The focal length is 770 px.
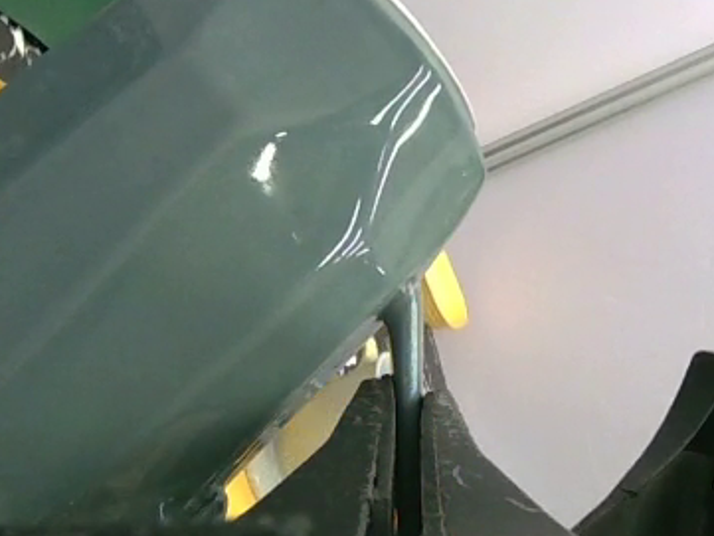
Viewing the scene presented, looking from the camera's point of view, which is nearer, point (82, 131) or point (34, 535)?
point (34, 535)

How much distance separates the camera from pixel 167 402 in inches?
4.70

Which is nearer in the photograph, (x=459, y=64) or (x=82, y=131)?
(x=82, y=131)

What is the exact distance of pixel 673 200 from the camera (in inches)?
36.00

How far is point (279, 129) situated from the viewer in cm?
12.2

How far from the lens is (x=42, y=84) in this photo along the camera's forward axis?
0.417 feet

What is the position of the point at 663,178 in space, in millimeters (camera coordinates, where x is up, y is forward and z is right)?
(110, 931, 380)

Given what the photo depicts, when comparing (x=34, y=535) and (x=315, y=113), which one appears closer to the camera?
(x=34, y=535)

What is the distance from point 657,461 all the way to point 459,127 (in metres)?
0.18

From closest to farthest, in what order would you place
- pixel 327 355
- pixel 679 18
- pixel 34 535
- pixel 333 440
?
pixel 34 535
pixel 333 440
pixel 327 355
pixel 679 18

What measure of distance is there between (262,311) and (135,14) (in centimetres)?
5.2

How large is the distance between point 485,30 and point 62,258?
2.720 feet

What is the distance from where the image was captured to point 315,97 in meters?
0.12

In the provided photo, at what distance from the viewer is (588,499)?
0.82 meters

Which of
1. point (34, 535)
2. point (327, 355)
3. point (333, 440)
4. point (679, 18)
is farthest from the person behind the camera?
point (679, 18)

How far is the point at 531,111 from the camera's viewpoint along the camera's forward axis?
1.01m

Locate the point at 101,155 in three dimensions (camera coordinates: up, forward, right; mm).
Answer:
(17, 120, -38)

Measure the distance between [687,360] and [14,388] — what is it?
0.84 meters

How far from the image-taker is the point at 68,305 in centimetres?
11.6

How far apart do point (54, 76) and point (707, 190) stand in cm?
90.6

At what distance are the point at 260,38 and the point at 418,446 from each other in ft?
0.22

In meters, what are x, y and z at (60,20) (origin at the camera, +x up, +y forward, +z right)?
(0.141, 0.462, -0.168)

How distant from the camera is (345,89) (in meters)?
0.13
